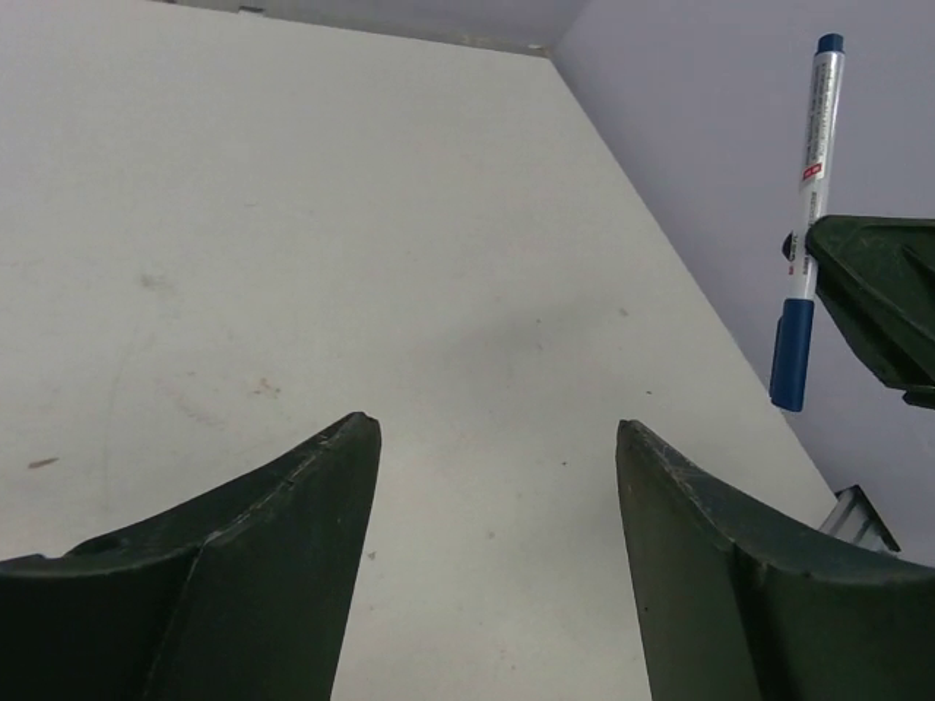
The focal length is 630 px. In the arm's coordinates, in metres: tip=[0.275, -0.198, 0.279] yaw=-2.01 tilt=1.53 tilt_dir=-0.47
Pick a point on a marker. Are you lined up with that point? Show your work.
Marker: at (791, 351)
Spot straight below the gripper: (207, 639)
Gap right in the image ≈ 0.120 m
Gap up in the image ≈ 0.067 m
Image right, in the arm's axes = (cos(yaw), sin(yaw)) = (cos(-2.01), sin(-2.01)) = (-0.425, -0.905)
Image up, in the arm's axes = (-sin(yaw), cos(yaw)) = (0.905, -0.425)
Move = gap right × image right + gap up × image up = 0.120 × (-0.425, -0.905) + 0.067 × (0.905, -0.425) = (0.010, -0.137) m
Goal = tip + move = (0.275, -0.198) + (0.010, -0.137) = (0.285, -0.335) m
Length of the move = √(0.010² + (-0.137)²) = 0.137 m
Lined up (within 0.02 m)? 0.137 ≥ 0.02, so no
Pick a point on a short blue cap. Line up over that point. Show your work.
Short blue cap: at (830, 43)
Spot straight below the gripper: (207, 639)
Gap right in the image ≈ 0.089 m
Gap up in the image ≈ 0.156 m
Image right, in the arm's axes = (cos(yaw), sin(yaw)) = (cos(-2.01), sin(-2.01)) = (-0.425, -0.905)
Image up, in the arm's axes = (-sin(yaw), cos(yaw)) = (0.905, -0.425)
Move = gap right × image right + gap up × image up = 0.089 × (-0.425, -0.905) + 0.156 × (0.905, -0.425) = (0.103, -0.147) m
Goal = tip + move = (0.275, -0.198) + (0.103, -0.147) = (0.378, -0.345) m
Length of the move = √(0.103² + (-0.147)²) = 0.179 m
Lined up before moving (within 0.02 m)? 0.179 ≥ 0.02, so no
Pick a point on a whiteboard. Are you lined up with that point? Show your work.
Whiteboard: at (262, 225)
Spot straight below the gripper: (207, 639)
Gap right in the image ≈ -0.044 m, after correcting for the viewing angle (in raw pixels, the point is right of the landing spot)
Gap up in the image ≈ 0.284 m
Image right, in the arm's axes = (cos(yaw), sin(yaw)) = (cos(-2.01), sin(-2.01)) = (-0.425, -0.905)
Image up, in the arm's axes = (-sin(yaw), cos(yaw)) = (0.905, -0.425)
Move = gap right × image right + gap up × image up = -0.044 × (-0.425, -0.905) + 0.284 × (0.905, -0.425) = (0.276, -0.081) m
Goal = tip + move = (0.275, -0.198) + (0.276, -0.081) = (0.551, -0.279) m
Length of the move = √(0.276² + (-0.081)²) = 0.288 m
Lined up (within 0.02 m)? 0.288 ≥ 0.02, so no
